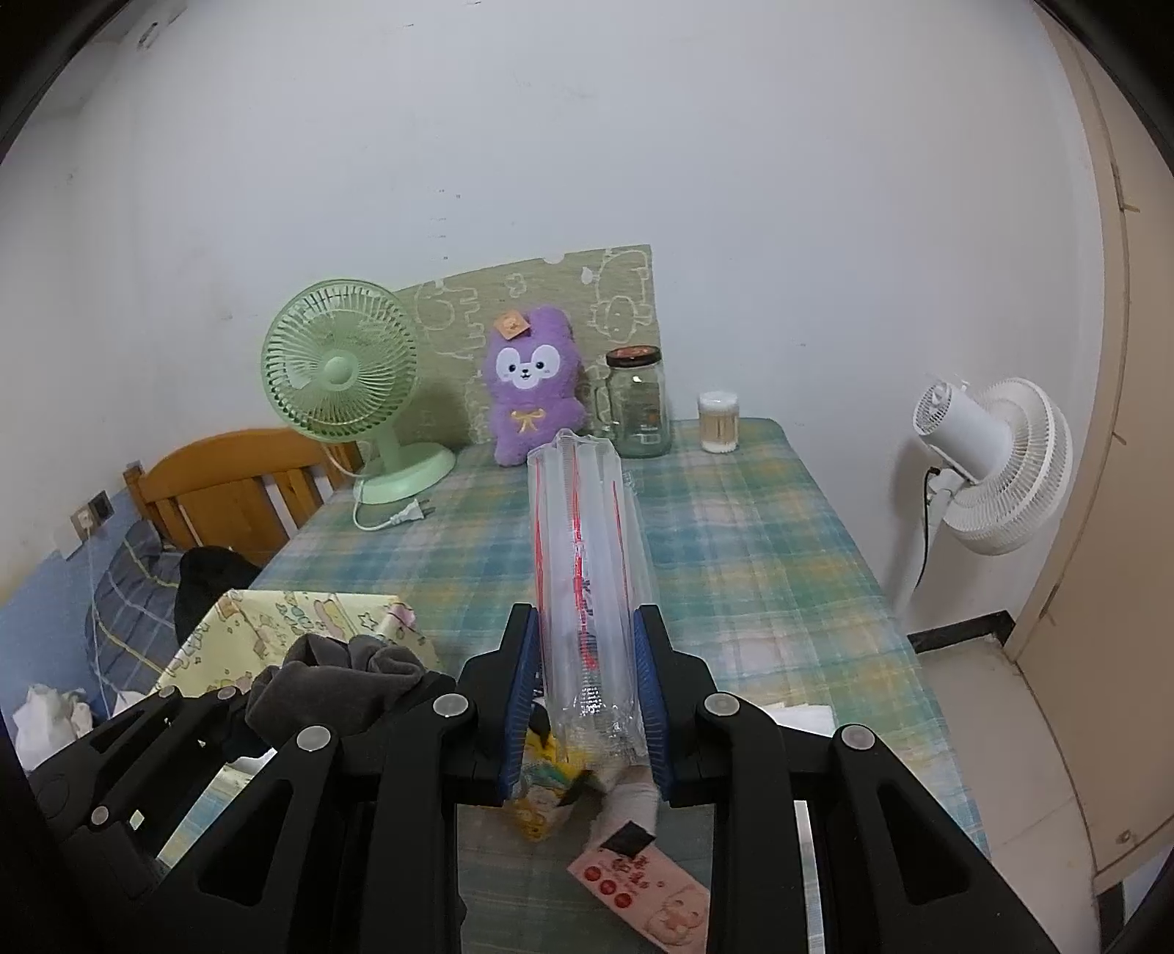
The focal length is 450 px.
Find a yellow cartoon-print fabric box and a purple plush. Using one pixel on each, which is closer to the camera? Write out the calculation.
Yellow cartoon-print fabric box: pixel (246, 634), depth ≈ 29.7 cm
Purple plush: pixel (532, 372), depth ≈ 58.8 cm
Compare the depths: 29.7 < 58.8
Closer to the camera: yellow cartoon-print fabric box
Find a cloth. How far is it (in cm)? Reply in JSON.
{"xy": [332, 684], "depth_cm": 9.6}
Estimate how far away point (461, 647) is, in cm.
35.3
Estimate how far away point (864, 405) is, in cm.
63.7
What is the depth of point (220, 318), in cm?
62.6
